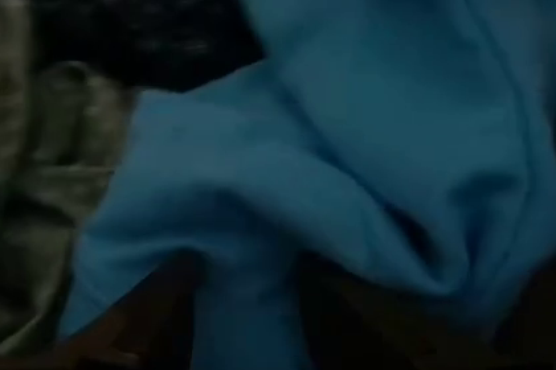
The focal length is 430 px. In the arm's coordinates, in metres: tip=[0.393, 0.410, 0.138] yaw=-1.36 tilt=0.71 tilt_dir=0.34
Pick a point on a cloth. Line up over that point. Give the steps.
Cloth: at (241, 287)
Spot straight below the gripper: (257, 271)
Offset right in the picture ≈ -0.004 m
Offset up in the picture ≈ -0.004 m
Picture right, in the arm's axes = (cos(yaw), sin(yaw)) = (cos(-1.36), sin(-1.36)) = (0.209, -0.978)
Picture up, in the arm's axes = (-sin(yaw), cos(yaw)) = (0.978, 0.209)
Move = offset right × picture right + offset up × picture up = -0.004 × (0.209, -0.978) + (-0.004) × (0.978, 0.209) = (-0.005, 0.003) m
Goal = tip + move = (0.393, 0.410) + (-0.005, 0.003) = (0.388, 0.413) m
Distance to move = √((-0.005)² + 0.003²) = 0.006 m
Already lined up (within 0.02 m)? 0.006 < 0.02, so yes
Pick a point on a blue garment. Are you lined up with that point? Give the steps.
Blue garment: at (360, 128)
Spot straight below the gripper: (257, 271)
Offset right in the picture ≈ 0.023 m
Offset up in the picture ≈ 0.027 m
Picture right, in the arm's axes = (cos(yaw), sin(yaw)) = (cos(-1.36), sin(-1.36)) = (0.209, -0.978)
Picture up, in the arm's axes = (-sin(yaw), cos(yaw)) = (0.978, 0.209)
Move = offset right × picture right + offset up × picture up = 0.023 × (0.209, -0.978) + 0.027 × (0.978, 0.209) = (0.031, -0.017) m
Goal = tip + move = (0.393, 0.410) + (0.031, -0.017) = (0.424, 0.393) m
Distance to move = √(0.031² + (-0.017)²) = 0.035 m
Lined up (within 0.02 m)? 0.035 ≥ 0.02, so no
